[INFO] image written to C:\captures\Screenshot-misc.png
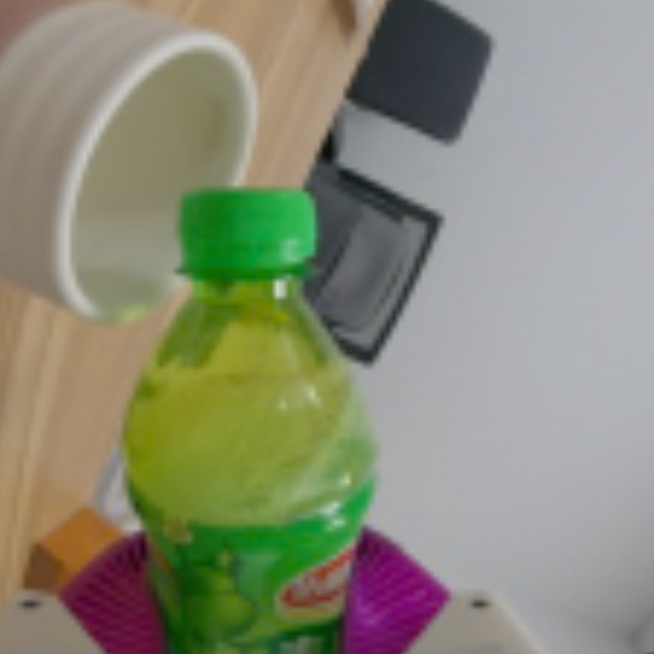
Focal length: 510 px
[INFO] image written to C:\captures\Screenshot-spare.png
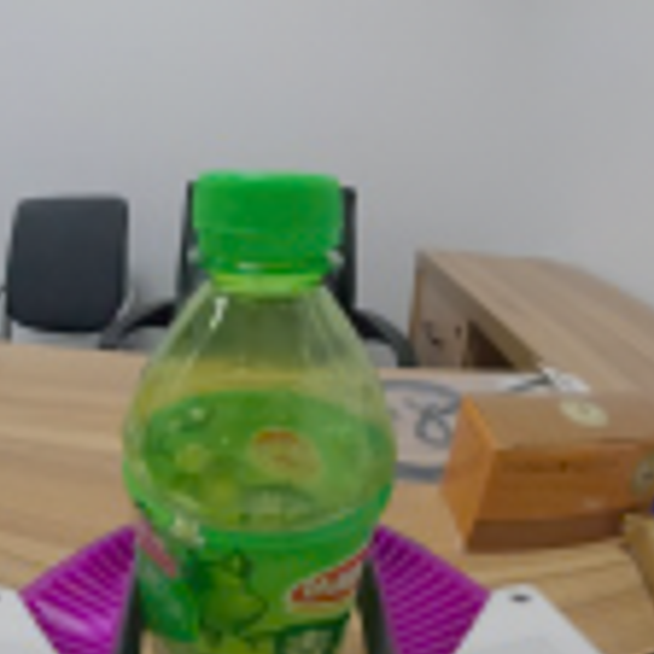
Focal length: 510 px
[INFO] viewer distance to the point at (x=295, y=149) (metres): 1.5
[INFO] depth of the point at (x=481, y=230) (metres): 1.6
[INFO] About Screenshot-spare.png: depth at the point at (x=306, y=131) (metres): 1.5
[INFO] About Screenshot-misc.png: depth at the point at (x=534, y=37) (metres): 1.3
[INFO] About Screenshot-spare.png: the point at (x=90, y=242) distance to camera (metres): 1.2
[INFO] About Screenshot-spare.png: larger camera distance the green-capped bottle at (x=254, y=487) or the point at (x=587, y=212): point at (x=587, y=212)
